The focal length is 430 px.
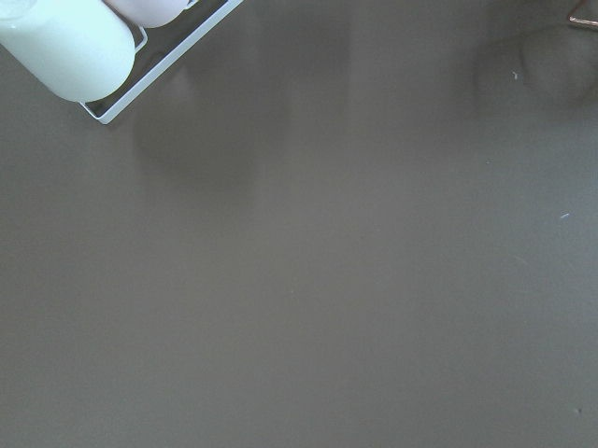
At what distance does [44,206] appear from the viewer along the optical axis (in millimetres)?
399

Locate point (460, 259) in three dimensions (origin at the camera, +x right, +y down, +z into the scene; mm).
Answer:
(143, 30, 386)

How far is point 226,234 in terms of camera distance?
393 mm

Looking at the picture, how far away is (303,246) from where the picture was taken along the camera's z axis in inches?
15.37

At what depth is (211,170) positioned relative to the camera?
1.311 ft

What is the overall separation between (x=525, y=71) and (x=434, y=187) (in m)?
0.141

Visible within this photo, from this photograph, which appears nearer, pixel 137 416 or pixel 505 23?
pixel 137 416

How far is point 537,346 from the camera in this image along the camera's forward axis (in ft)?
1.237

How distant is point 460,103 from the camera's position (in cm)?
40.1

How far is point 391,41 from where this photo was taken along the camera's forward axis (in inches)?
16.10

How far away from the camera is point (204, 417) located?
0.376m

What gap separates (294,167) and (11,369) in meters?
0.310

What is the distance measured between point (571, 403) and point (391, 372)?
0.511 ft

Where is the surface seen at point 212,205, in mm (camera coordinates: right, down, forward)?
(-79, -19, 396)

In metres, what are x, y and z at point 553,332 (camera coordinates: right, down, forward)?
(0.222, 0.093, 0.378)

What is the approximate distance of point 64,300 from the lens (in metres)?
0.389

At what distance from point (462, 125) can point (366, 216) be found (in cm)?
12.2

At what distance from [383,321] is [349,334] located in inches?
1.25

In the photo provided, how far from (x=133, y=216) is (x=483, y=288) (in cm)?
32.1

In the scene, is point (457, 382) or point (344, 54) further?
point (344, 54)
